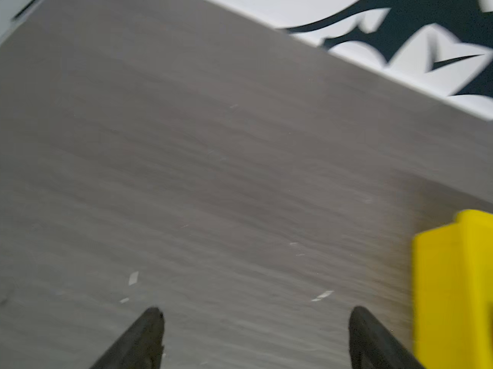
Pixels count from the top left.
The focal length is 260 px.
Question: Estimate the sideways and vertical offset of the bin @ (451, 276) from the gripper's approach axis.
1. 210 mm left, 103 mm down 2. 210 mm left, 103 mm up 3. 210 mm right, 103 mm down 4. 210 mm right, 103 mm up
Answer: 3

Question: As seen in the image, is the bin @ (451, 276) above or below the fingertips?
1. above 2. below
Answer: 1

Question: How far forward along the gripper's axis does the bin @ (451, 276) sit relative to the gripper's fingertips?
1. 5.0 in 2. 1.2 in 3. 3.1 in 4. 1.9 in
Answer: 1

